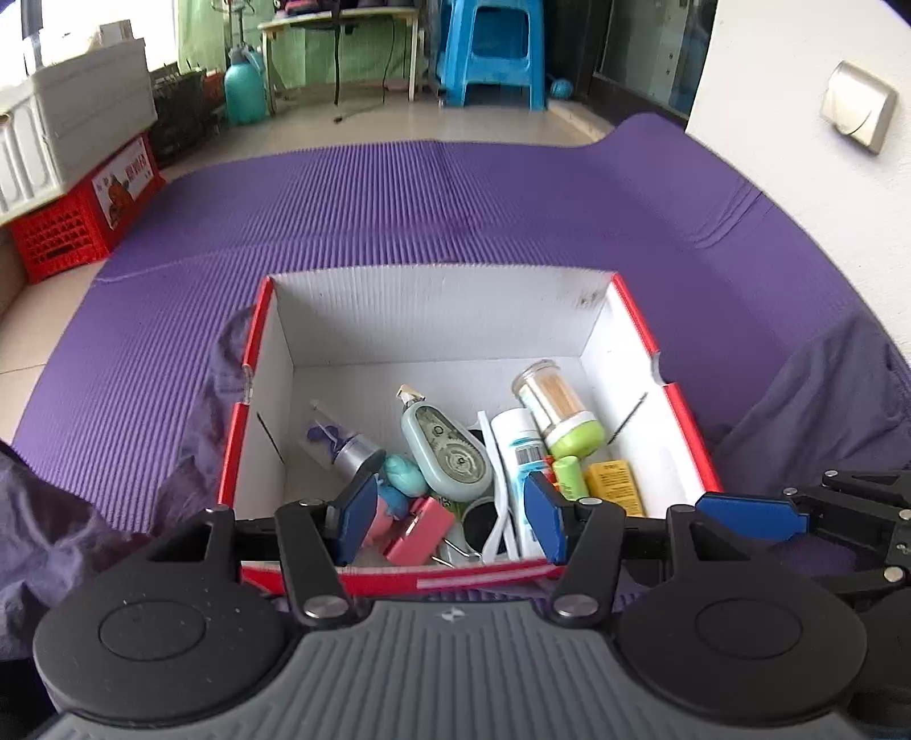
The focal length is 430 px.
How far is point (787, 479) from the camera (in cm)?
27.2
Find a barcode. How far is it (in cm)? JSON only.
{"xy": [529, 455], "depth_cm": 30.5}
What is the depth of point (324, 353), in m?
0.36
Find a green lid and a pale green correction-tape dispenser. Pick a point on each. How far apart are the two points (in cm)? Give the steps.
Green lid: at (578, 439), depth: about 30.4 cm
Pale green correction-tape dispenser: at (447, 449), depth: about 29.7 cm
Gap in the image plane: about 9.7 cm
Depth gap = 30.4 - 29.7 = 0.7 cm
Total distance = sqrt(gap in the image plane^2 + depth gap^2) = sqrt(9.7^2 + 0.7^2) = 9.7 cm
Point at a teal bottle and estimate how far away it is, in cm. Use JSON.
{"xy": [244, 90], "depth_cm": 97.6}
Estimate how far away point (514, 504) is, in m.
0.29
